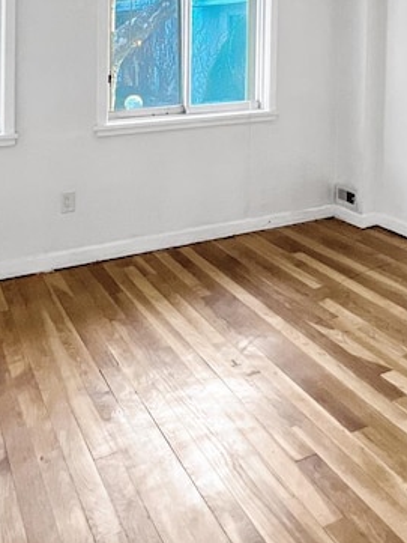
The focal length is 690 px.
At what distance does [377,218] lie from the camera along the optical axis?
4.91 m

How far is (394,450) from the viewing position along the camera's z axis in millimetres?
2465

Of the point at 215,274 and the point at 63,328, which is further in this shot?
the point at 215,274

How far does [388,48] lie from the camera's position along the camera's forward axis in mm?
4583

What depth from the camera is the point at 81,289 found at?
391 centimetres

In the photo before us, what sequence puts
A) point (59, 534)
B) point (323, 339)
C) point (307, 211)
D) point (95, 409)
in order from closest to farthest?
point (59, 534) → point (95, 409) → point (323, 339) → point (307, 211)

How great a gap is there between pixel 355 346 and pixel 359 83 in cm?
224

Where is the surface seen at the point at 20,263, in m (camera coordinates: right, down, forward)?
(-1.06, -0.06, 4.09)

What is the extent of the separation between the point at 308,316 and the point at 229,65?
1.94 m

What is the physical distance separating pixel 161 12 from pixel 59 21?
700 millimetres

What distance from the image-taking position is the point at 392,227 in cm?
480

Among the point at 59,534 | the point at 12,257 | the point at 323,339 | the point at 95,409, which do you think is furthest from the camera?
the point at 12,257

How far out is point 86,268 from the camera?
13.8 ft

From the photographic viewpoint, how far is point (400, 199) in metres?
4.72

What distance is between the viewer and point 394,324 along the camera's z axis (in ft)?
11.2

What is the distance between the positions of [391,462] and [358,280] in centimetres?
169

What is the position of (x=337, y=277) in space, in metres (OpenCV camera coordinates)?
(0.77, 0.02, 4.02)

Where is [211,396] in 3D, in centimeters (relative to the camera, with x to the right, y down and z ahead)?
(3, 47, 284)

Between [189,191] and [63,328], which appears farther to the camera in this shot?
[189,191]

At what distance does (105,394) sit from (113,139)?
1.86 m

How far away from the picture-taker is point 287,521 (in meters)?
2.15

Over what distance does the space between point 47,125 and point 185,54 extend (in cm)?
103

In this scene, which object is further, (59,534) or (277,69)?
(277,69)
